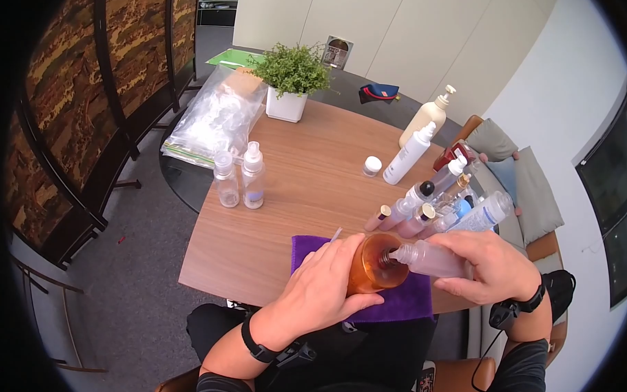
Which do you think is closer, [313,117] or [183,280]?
[183,280]

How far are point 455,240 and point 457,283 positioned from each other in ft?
0.162

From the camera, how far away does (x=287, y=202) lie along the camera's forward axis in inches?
15.87

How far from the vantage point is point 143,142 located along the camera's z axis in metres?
1.013

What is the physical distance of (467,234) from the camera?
19.1 cm

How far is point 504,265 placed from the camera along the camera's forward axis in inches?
5.69

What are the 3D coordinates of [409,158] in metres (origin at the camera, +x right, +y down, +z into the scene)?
(0.207, -0.080, 0.418)

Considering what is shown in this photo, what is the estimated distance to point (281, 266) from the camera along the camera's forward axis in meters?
0.330

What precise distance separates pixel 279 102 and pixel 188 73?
55.80 inches

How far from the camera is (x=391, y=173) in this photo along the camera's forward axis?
18.63 inches

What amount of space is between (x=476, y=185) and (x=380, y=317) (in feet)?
2.129

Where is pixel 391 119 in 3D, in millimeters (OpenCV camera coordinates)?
(291, -289, 723)

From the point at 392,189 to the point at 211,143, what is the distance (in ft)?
1.405

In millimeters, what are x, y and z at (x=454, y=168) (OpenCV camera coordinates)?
(315, -60, 395)

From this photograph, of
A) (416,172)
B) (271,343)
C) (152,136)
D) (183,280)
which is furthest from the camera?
(152,136)

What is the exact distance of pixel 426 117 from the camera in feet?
1.537

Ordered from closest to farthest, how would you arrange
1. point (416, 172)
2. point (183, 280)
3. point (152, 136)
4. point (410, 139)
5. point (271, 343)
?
1. point (271, 343)
2. point (183, 280)
3. point (410, 139)
4. point (416, 172)
5. point (152, 136)

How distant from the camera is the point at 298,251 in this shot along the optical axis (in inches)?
13.63

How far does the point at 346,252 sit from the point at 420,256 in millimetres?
87

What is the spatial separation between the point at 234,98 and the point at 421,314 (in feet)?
1.958

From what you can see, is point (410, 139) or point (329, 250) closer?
point (329, 250)

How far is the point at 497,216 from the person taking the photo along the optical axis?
309 mm

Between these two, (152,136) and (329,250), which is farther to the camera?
(152,136)
